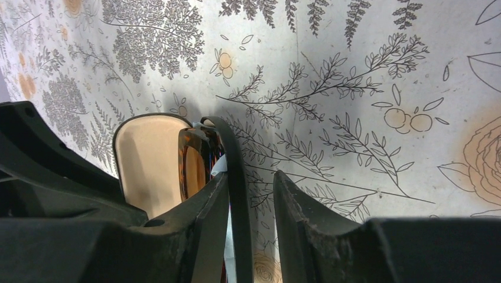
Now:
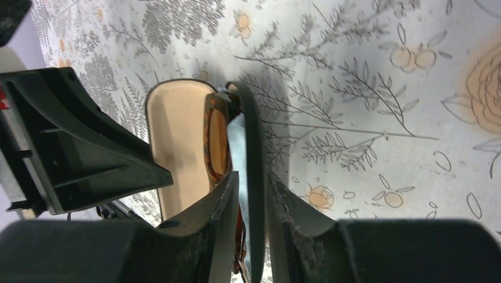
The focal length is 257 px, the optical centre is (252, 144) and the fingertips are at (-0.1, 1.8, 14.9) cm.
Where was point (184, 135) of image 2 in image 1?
[158, 170]
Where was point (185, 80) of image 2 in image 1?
[160, 115]
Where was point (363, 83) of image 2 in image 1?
[355, 139]
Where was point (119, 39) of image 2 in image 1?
[87, 61]
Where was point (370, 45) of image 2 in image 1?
[363, 102]
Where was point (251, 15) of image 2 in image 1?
[233, 54]
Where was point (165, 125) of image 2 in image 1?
[137, 162]
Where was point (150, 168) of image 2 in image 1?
[123, 210]
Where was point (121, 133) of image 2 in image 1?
[88, 171]
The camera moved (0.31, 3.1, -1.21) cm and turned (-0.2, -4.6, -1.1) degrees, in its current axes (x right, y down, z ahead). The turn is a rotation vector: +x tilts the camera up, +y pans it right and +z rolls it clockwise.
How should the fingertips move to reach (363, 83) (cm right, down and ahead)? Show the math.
In image 1: (355, 139)
Lens distortion: small
Without the rotation = (355, 139) rotated by (0.2, 4.6, 1.1) degrees = (380, 140)
Disparity in y = 140 - 83 = 57 px
Pixels from centre = 140 - 144 = -4 px
Depth = (focal length * move down - pixels from centre * move ahead) / disparity = (257 * 3.1 - (-4) * (-1.21)) / 57 = (796.7 - 4.84) / 57 = 791.86 / 57 = 13.9 cm
Right of the camera = (x - centre x) * depth / focal length = (363 - 252) * 13.9 / 257 = 6.0 cm
Down from the camera = (y - centre y) * depth / focal length = (83 - 144) * 13.9 / 257 = -3.3 cm
Offset = (right, down, depth) - fingertips = (6.0, -3.3, 13.9) - (-0.1, 1.8, 14.9) = (6.1, -5.1, -1.0) cm
Between the fingers? no
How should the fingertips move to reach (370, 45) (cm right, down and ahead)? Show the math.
In image 1: (363, 102)
Lens distortion: small
Without the rotation = (363, 102) rotated by (0.2, 4.6, 1.1) degrees = (389, 102)
Disparity in y = 102 - 45 = 57 px
Pixels from centre = 102 - 144 = -42 px
Depth = (focal length * move down - pixels from centre * move ahead) / disparity = (257 * 3.1 - (-42) * (-1.21)) / 57 = (796.7 - 50.82) / 57 = 745.88 / 57 = 13.1 cm
Right of the camera = (x - centre x) * depth / focal length = (370 - 252) * 13.1 / 257 = 6.0 cm
Down from the camera = (y - centre y) * depth / focal length = (45 - 144) * 13.1 / 257 = -5.0 cm
Offset = (right, down, depth) - fingertips = (6.0, -5.0, 13.1) - (-0.1, 1.8, 14.9) = (6.1, -6.8, -1.8) cm
Between the fingers? no
